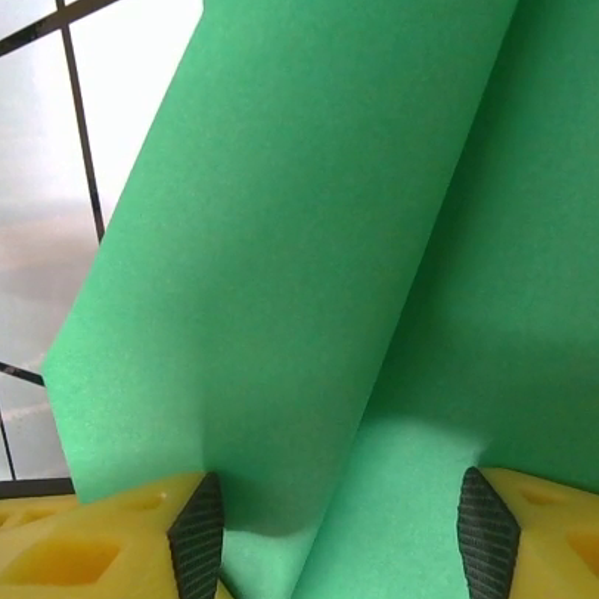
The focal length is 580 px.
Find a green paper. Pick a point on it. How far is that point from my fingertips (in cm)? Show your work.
Where the fingertips would meet: at (342, 500), depth: about 9.3 cm
Green paper: at (227, 334), depth: about 8.3 cm
Forward = object depth - fingertip depth = 8.3 - 9.3 = -1.0 cm
Right of the fingertips: about -1.7 cm
Down from the fingertips: about -2.7 cm
Distance = sqrt(forward^2 + right^2 + down^2) = sqrt((-1.0)^2 + (-1.7)^2 + (-2.7)^2) = 3.3 cm
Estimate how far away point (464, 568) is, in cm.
9.5
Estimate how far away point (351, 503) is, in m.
0.109
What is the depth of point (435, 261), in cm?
8.6
